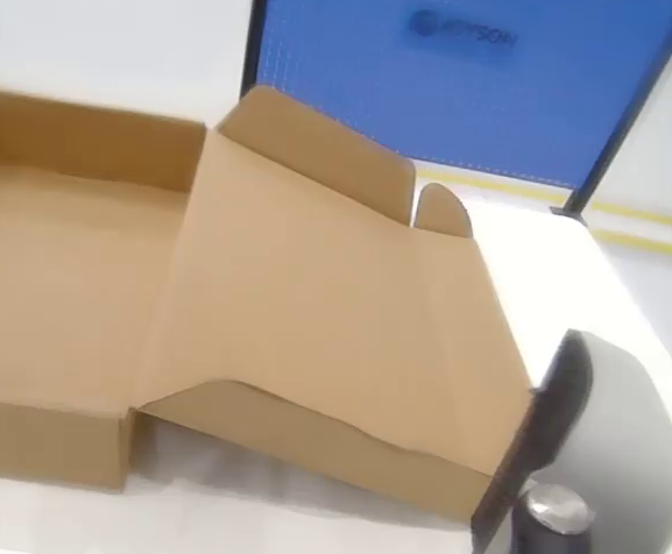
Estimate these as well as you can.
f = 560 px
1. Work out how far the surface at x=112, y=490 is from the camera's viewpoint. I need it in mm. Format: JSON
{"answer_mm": 271}
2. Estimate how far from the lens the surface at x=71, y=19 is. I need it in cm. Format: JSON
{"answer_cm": 212.4}
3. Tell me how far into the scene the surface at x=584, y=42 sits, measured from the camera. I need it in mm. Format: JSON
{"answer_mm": 2336}
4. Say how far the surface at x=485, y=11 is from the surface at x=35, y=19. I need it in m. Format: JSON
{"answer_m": 1.672}
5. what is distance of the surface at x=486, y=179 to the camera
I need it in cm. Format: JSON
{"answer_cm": 266.2}
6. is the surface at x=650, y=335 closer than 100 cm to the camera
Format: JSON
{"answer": true}
